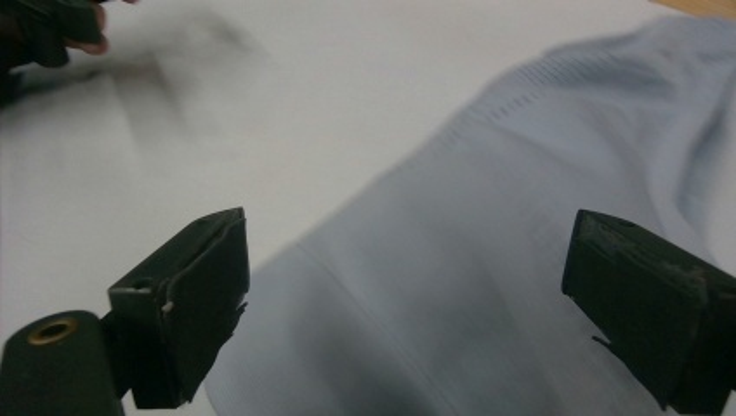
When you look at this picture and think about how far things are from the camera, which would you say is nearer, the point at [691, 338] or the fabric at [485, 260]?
That would be the point at [691, 338].
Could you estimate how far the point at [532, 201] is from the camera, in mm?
186 millimetres or so.
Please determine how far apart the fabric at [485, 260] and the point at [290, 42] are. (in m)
Approximately 0.270 metres.
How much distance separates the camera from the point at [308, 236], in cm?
I'd say 20.5 centimetres.
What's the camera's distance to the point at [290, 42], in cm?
It's 33.8 centimetres away.
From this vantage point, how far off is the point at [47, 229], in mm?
That's 233 millimetres.
